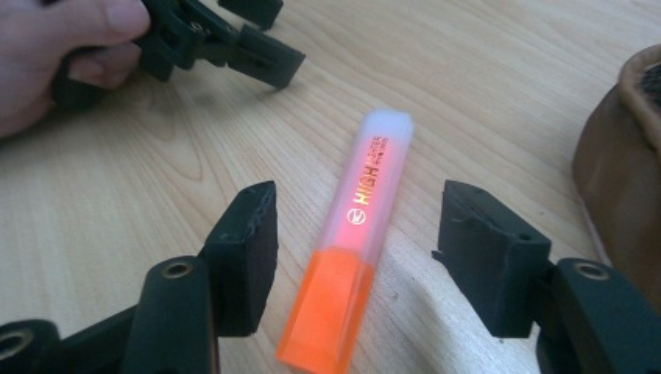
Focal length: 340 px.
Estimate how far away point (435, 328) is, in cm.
11.9
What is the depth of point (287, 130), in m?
0.187
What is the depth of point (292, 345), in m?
0.110
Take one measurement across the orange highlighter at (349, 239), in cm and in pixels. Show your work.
Physical span ≈ 2.4 cm
Edge pixels: (323, 231), (381, 250)
Span in the image = √((381 − 323)² + (250 − 231)²) = 61 px
